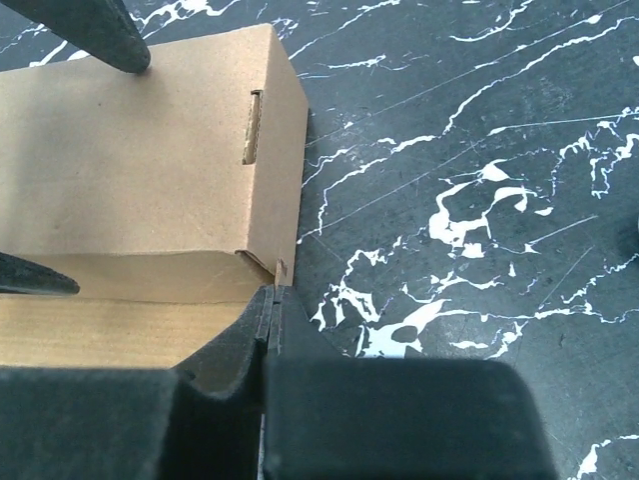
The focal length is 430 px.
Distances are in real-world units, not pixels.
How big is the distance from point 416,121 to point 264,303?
11.6cm

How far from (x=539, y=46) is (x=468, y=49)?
2.9cm

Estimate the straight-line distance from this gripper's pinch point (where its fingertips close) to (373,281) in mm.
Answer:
46

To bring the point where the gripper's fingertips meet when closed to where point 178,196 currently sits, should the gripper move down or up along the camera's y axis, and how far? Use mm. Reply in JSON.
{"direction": "up", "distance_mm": 34}

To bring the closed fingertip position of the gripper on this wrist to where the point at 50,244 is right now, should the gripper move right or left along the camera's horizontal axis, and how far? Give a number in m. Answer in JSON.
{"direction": "left", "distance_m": 0.081}

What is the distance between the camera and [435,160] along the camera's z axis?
7.30 inches

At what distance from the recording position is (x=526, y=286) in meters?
0.16

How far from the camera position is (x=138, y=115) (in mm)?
159

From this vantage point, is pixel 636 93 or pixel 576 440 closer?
pixel 576 440

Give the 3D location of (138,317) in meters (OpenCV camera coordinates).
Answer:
(-0.079, 0.034, 0.184)

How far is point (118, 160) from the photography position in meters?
0.15

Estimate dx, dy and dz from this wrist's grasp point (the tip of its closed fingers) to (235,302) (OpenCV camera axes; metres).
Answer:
(-0.019, 0.006, 0.027)

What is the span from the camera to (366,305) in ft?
0.56

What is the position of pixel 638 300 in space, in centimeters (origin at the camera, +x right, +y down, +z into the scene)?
(10.9, 2.1, 15.3)

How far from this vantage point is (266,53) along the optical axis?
0.518 ft

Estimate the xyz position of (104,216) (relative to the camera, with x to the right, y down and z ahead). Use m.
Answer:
(-0.076, -0.008, 0.148)

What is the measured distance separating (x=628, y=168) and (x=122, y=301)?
211mm

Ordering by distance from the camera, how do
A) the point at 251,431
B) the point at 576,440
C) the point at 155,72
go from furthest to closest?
1. the point at 155,72
2. the point at 576,440
3. the point at 251,431

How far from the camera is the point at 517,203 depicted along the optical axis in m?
0.17

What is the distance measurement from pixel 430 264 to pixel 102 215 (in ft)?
0.41

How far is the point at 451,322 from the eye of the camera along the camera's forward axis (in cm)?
16.3

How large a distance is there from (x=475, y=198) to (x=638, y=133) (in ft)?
0.21

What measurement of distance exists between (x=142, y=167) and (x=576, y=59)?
0.596 ft

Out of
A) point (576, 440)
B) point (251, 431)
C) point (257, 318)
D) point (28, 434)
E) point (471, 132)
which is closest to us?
point (28, 434)

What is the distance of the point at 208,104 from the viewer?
15.4cm

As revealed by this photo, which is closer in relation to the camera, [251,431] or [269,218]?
[251,431]

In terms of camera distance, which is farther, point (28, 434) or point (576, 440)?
point (576, 440)
